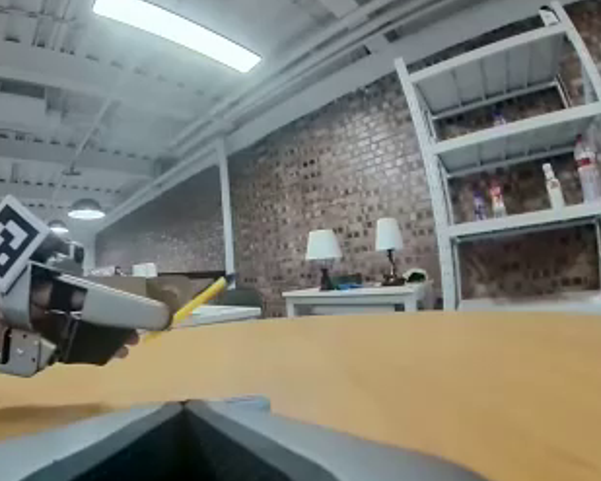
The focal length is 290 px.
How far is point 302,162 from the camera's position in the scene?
2.796 meters

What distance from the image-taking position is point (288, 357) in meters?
0.464

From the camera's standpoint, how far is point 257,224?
3067 mm

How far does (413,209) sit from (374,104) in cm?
90.6

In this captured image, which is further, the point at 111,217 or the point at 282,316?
the point at 111,217

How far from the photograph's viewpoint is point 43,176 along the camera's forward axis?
3.451 m

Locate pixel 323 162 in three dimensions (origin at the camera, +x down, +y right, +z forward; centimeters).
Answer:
(-68.5, 22.2, 267.5)

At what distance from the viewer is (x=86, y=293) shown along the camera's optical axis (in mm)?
188

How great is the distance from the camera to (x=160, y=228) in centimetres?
409.0

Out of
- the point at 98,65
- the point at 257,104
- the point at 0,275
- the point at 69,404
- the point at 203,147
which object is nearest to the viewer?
the point at 0,275

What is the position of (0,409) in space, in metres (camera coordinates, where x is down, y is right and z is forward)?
(0.185, -0.293, 0.170)

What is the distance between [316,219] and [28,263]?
2572mm

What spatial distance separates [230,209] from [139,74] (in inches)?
67.11

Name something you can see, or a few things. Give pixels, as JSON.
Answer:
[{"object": "knife", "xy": [199, 300]}]

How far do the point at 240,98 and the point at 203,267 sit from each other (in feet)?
6.694

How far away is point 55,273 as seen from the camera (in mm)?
179

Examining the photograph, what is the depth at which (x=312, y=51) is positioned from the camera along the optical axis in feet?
7.976

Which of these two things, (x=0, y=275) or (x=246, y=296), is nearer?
(x=0, y=275)
